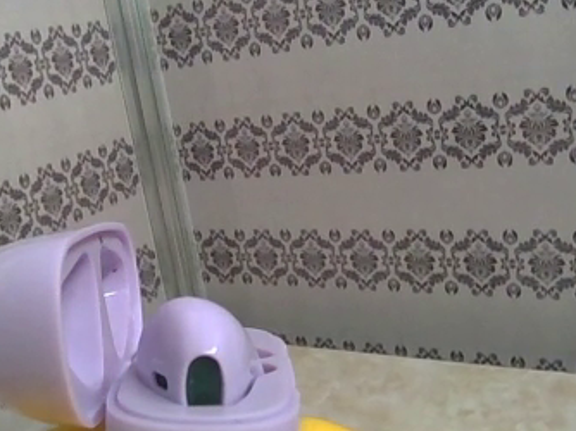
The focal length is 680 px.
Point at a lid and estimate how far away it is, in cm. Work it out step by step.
Location: (49, 311)
Edge pixels: (37, 238), (74, 424)
Apparent span = √((74 − 37)² + (424 − 238)²) = 190 px
True span ≈ 2.1 cm
Depth = focal length × true span / apparent span = 680 × 2.1 / 190 = 7.5 cm
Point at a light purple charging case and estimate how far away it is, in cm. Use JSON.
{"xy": [195, 397], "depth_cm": 7.1}
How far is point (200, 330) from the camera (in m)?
0.074
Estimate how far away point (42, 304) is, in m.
0.072
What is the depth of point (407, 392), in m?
0.602
